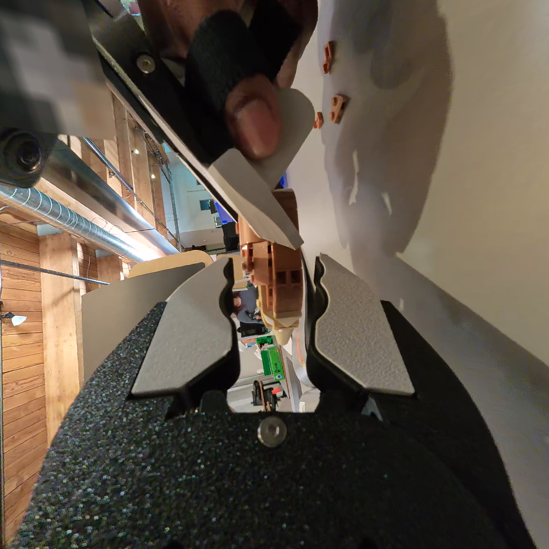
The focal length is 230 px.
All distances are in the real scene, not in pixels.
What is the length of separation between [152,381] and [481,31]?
0.471 ft

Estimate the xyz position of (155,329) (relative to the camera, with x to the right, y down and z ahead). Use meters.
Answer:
(-0.041, 0.019, 0.079)

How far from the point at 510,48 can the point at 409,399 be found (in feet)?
0.34

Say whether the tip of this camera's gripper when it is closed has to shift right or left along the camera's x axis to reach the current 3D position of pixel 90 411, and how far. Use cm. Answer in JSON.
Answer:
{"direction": "left", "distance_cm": 4.5}

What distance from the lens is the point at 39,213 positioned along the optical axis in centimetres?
229.1

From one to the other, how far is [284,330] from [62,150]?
3.29m

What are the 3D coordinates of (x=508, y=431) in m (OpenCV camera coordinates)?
(0.084, 0.056, 0.082)

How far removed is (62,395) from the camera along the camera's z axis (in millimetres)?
2830

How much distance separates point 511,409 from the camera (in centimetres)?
8.0

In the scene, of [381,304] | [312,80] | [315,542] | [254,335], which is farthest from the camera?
[254,335]

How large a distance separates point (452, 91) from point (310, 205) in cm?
15.9

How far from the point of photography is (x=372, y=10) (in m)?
0.11

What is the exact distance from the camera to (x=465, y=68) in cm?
7.8

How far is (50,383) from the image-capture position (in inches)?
111.69

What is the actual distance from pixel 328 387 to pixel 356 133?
0.480ft

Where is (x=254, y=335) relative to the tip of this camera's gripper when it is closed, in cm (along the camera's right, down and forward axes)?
(-25.4, 77.3, 272.2)

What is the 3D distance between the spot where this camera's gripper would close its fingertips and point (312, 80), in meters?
0.16

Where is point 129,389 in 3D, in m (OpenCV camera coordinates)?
(-0.039, 0.031, 0.062)

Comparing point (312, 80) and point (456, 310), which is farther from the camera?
point (312, 80)

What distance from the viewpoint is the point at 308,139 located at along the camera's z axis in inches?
8.56

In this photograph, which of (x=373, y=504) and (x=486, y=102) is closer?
(x=373, y=504)

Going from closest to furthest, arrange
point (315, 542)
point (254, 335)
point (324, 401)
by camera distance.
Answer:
point (315, 542) < point (324, 401) < point (254, 335)

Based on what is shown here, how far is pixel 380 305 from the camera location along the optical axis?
0.295 ft

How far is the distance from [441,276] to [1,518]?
12.167 feet

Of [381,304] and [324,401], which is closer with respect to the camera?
[324,401]

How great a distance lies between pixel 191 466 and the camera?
0.04 metres

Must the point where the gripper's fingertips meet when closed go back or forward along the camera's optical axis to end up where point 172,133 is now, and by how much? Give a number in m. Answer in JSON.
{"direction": "back", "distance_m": 0.051}
